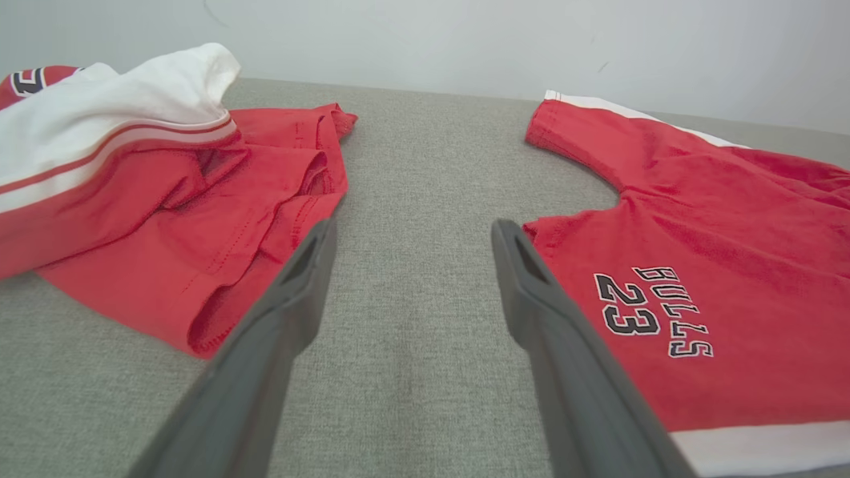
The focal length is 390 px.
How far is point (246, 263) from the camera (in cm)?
20.6
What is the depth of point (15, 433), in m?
0.152
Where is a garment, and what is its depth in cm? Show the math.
Position in the image: (131, 190)
Edges: (88, 305), (149, 60)
Span in the image = √((149 - 88)² + (305 - 60)²) = 252 px
Real span ≈ 12.6 cm
Depth = focal length × real span / span in the image = 390 × 12.6 / 252 = 19.5 cm
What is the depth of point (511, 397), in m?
0.178
